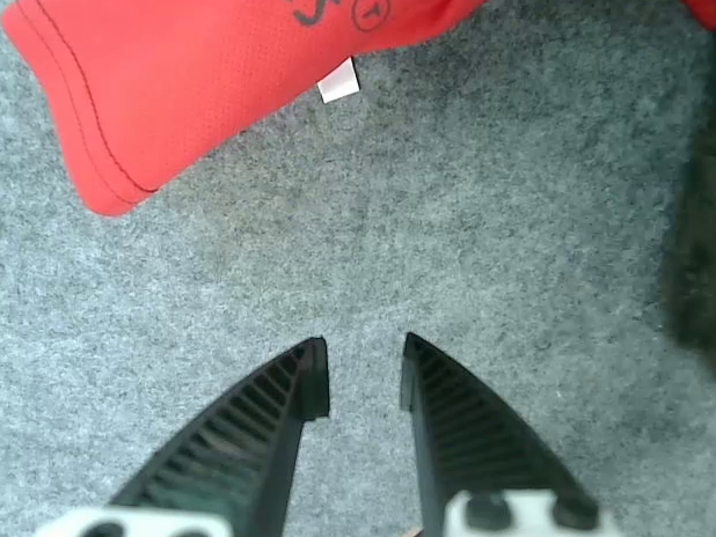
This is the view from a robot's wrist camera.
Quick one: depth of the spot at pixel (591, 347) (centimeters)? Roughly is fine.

23 cm

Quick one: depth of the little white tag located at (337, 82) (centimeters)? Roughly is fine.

19 cm

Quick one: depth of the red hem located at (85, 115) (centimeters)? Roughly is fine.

15 cm

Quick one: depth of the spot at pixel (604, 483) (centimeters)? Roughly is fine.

25 cm

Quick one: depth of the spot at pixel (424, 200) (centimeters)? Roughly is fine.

21 cm

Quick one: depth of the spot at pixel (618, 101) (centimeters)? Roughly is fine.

19 cm

